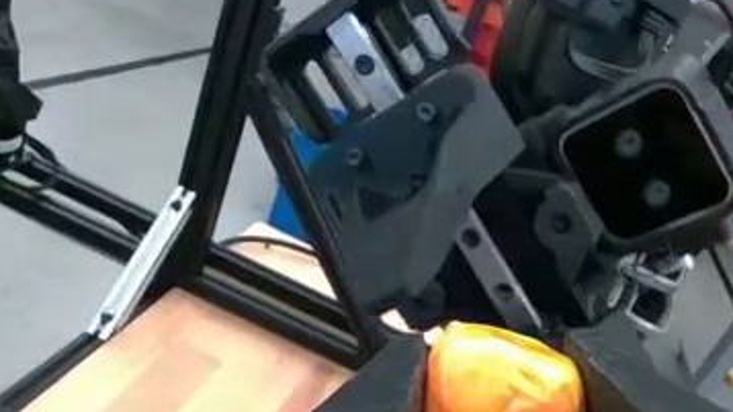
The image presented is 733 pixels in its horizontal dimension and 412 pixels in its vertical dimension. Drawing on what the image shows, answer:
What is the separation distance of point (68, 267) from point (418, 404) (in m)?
2.169

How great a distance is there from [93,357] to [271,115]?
0.252 metres

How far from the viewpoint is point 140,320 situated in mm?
626

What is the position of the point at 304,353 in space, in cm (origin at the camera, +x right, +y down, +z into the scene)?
(-6.0, 14.7, 65.9)

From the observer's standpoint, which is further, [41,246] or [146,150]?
[146,150]

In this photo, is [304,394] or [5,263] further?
[5,263]

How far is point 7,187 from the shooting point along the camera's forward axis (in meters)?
0.713

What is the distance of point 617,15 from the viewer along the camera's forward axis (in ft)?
0.810

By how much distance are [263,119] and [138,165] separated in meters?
2.324

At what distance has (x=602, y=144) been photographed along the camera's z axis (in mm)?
205

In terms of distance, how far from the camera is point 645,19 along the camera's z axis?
0.807 ft

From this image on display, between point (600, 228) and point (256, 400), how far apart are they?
0.441 meters

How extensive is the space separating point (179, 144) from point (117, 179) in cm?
47.6

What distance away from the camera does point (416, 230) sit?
0.149 meters

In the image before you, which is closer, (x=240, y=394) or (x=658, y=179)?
(x=658, y=179)

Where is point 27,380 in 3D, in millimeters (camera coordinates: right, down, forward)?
(-258, 134, 523)

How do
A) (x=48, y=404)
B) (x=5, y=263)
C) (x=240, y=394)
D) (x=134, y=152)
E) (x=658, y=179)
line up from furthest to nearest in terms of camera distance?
(x=134, y=152) > (x=5, y=263) > (x=240, y=394) > (x=48, y=404) > (x=658, y=179)

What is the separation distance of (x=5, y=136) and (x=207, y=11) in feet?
14.488

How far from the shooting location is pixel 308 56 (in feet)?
0.677

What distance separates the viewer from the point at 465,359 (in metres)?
0.092

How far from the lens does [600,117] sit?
203 mm

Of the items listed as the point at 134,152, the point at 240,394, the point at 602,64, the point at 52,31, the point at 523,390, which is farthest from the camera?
the point at 52,31

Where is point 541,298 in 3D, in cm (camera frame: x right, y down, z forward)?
(5.7, 3.0, 20.8)
